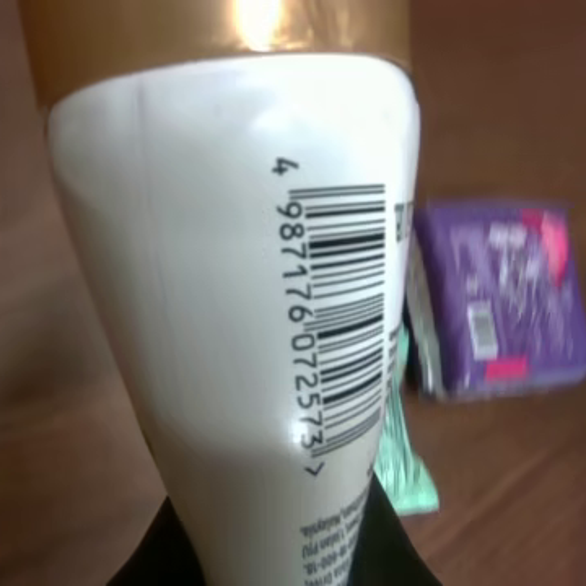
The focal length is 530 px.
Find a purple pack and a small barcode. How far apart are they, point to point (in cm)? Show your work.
Purple pack: pixel (516, 344), depth ≈ 35.1 cm
Small barcode: pixel (481, 314), depth ≈ 34.7 cm
Difference across the image ≈ 3.3 cm
Depth difference = 35.1 − 34.7 = 0.4 cm
Straight-line distance = √(difference across the image² + depth difference²) = √(3.3² + 0.4²) = 3.3 cm
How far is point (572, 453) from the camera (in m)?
0.419
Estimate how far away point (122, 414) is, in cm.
31.9
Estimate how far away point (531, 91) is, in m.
0.494
